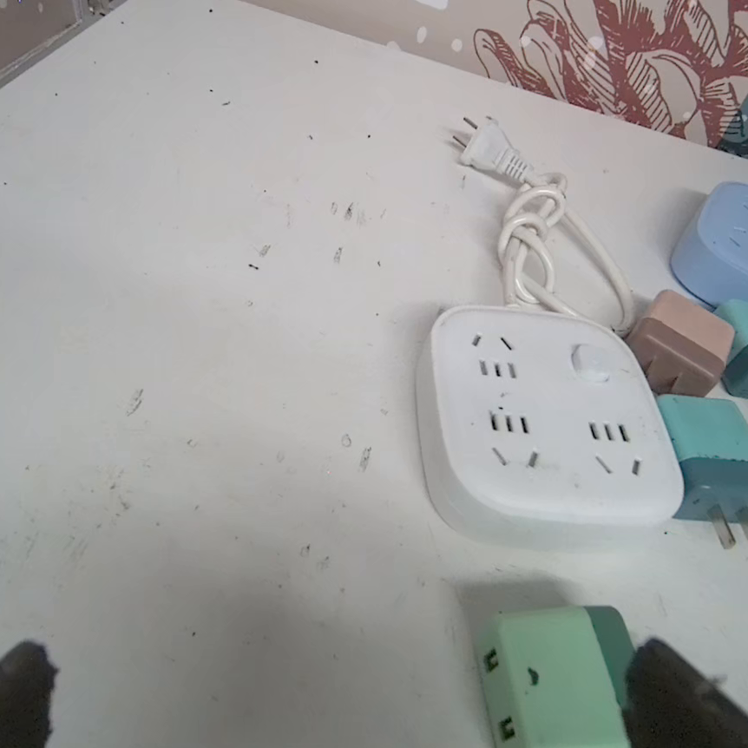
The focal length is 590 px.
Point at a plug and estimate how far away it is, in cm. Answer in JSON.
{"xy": [555, 656], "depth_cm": 18.2}
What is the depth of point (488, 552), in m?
0.23
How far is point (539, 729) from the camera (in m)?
0.17
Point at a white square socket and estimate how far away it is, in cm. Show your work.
Position in the image: (543, 436)
Opposite edges: (550, 312), (550, 548)
Size in pixels = 548 − 312 = 236 px
Actual size ≈ 9.9 cm
Depth = focal length × actual size / size in pixels = 590 × 9.9 / 236 = 24.8 cm
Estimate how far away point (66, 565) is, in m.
0.20
